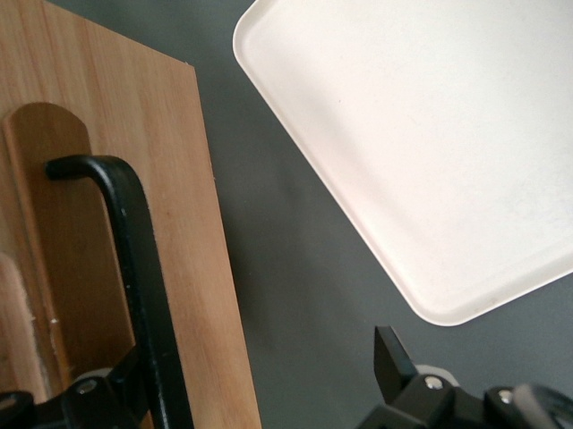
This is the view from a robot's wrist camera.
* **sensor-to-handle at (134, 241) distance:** 11 centimeters.
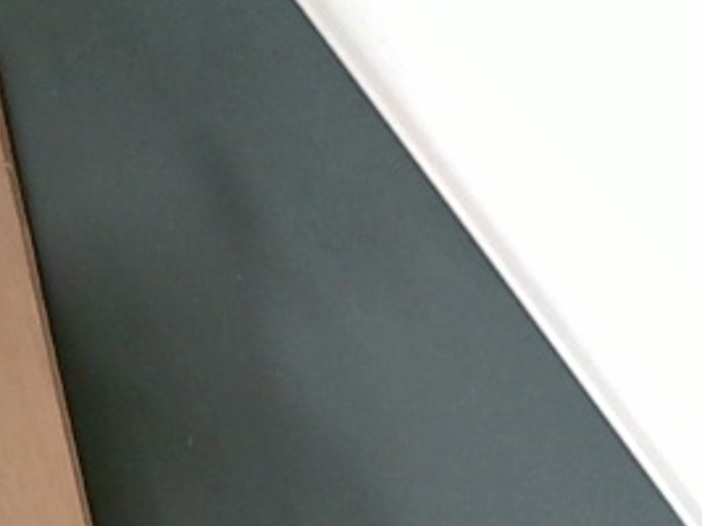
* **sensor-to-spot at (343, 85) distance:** 37 centimeters.
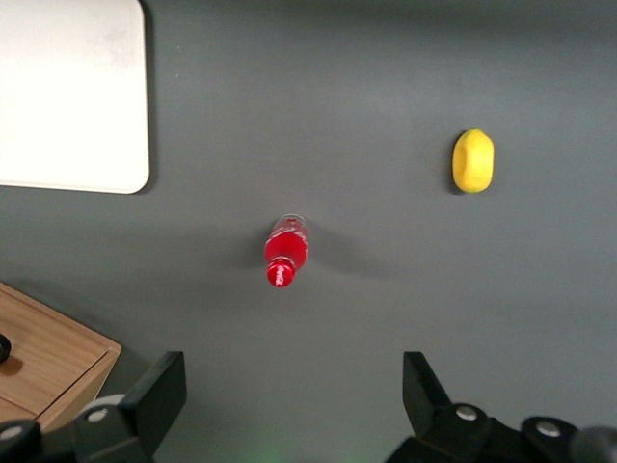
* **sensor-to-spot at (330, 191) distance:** 55 centimeters.
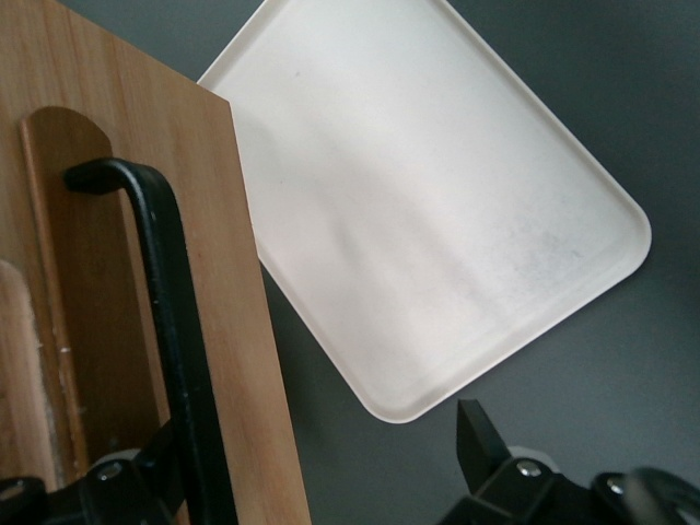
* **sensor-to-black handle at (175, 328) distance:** 11 centimeters.
